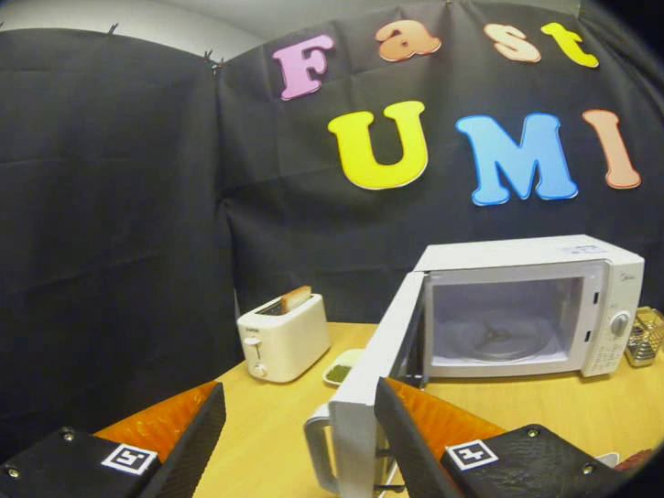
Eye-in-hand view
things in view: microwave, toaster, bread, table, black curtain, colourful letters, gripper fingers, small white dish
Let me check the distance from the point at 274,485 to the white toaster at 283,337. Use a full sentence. As the crow flies, the point at 274,485 to the white toaster at 283,337 is 31.7 cm.
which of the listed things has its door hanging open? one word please microwave
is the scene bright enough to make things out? yes, it's lit well enough to see the main objects clearly.
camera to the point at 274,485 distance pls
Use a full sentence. The distance from the camera to the point at 274,485 is 26.5 cm.
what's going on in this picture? a gripper with orange and black fingers is in front of a wooden table holding a white microwave with its door open and a white toaster with bread in it, with colourful letters on a black curtain behind.
